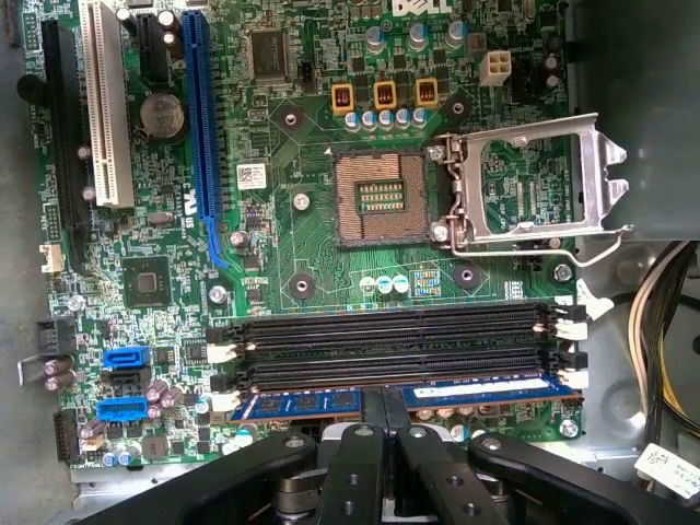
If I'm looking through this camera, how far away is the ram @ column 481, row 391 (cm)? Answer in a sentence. The distance between the lens and the ram @ column 481, row 391 is 17.4 cm.
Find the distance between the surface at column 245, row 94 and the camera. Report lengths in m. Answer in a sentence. The surface at column 245, row 94 appears at a camera distance of 0.193 m.
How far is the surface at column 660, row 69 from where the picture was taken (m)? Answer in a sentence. From the lens, the surface at column 660, row 69 is about 0.147 m away.
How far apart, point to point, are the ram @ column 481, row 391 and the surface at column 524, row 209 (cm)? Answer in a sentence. The segment joining the ram @ column 481, row 391 and the surface at column 524, row 209 has a length of 8.2 cm.
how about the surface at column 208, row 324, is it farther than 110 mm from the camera Yes.
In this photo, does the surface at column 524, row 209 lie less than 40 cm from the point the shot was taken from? Yes.
